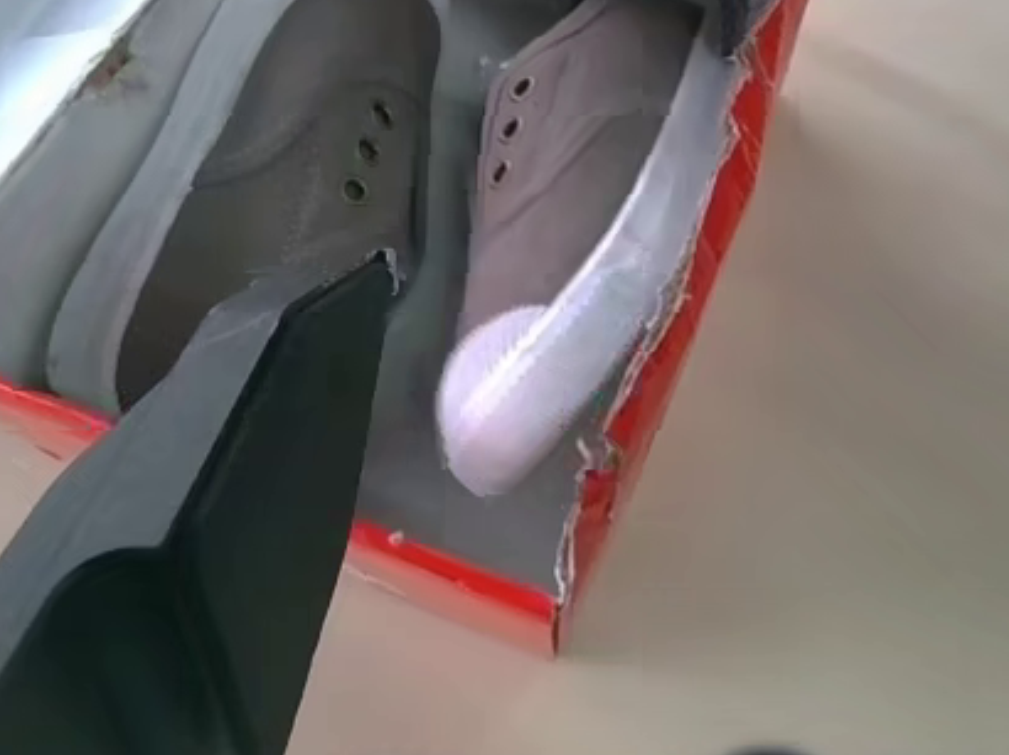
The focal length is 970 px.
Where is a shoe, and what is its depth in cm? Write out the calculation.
Position in the image: (289, 148)
Endpoints: (165, 122), (415, 254)
Apparent span = √((415 - 165)² + (254 - 122)²) = 283 px
Real span ≈ 7.0 cm
Distance = focal length · real span / apparent span = 970 · 7.0 / 283 = 24.0 cm
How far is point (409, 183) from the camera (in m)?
0.26
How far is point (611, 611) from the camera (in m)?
0.25
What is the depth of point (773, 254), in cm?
30.8
